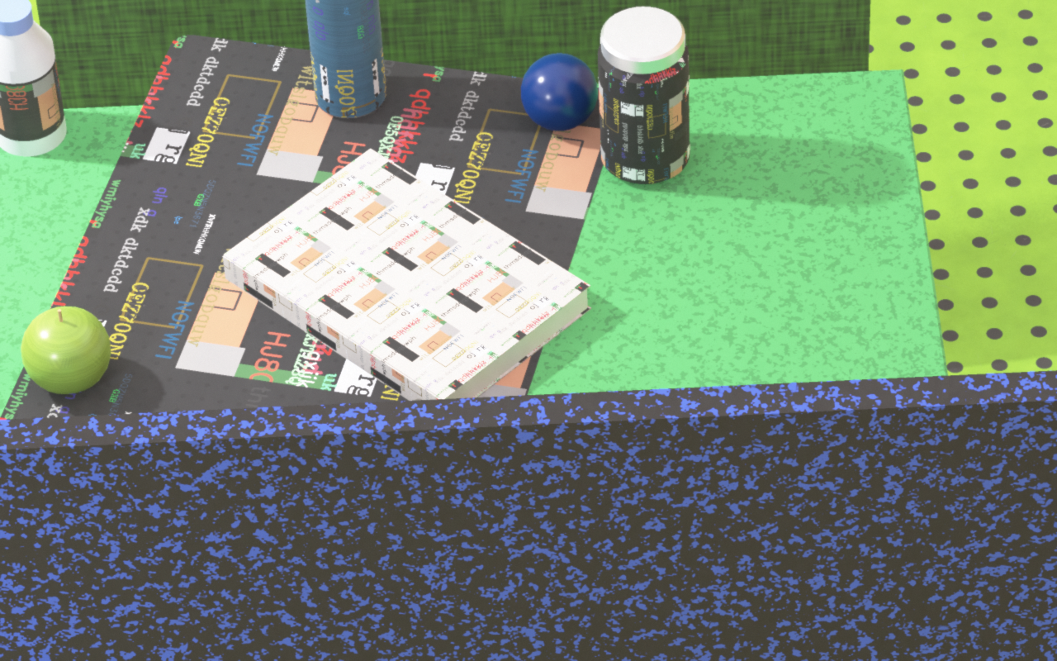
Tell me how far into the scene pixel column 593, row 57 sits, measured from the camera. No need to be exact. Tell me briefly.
3.4 m.

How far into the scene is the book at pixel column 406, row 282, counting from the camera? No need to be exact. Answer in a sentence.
The book at pixel column 406, row 282 sits about 2.8 m away.

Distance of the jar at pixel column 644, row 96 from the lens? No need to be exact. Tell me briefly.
About 2.8 m.

